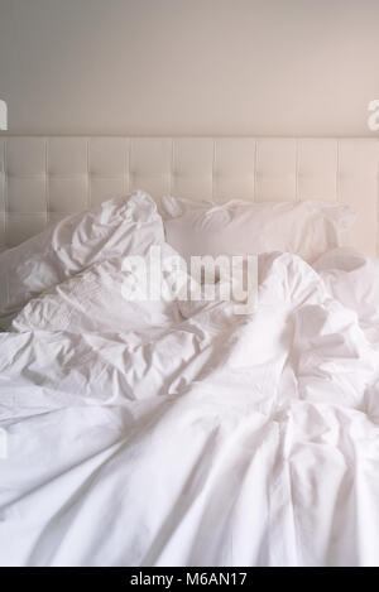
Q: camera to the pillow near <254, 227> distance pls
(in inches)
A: Approximately 106.1 in
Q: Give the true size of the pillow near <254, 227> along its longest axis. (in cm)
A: Approximately 64.0 cm
